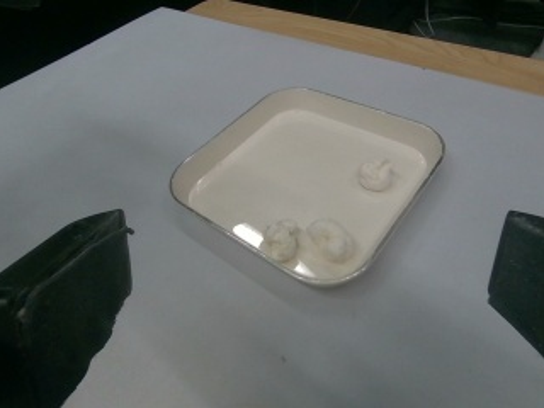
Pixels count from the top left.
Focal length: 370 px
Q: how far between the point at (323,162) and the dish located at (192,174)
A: about 9.7 centimetres
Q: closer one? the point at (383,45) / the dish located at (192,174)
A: the dish located at (192,174)
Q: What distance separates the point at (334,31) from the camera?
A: about 46.4 centimetres
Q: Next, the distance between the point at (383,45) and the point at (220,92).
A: about 20.5 centimetres
